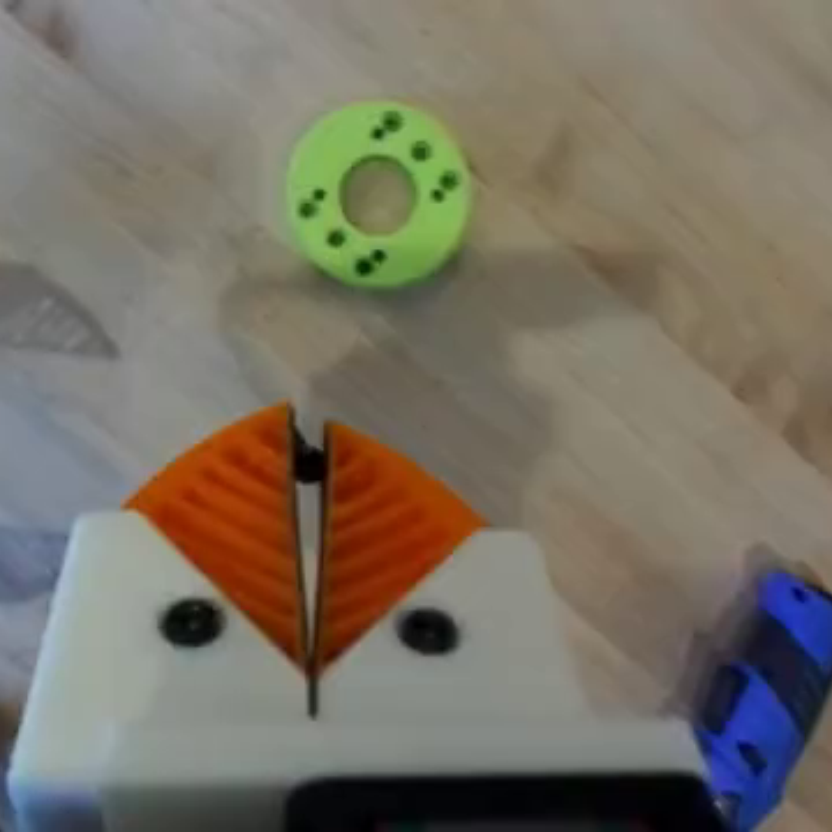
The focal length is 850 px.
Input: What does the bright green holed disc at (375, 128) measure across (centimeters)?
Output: I'd say 8.8cm.
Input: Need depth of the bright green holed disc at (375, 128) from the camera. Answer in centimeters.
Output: Roughly 40.1cm.
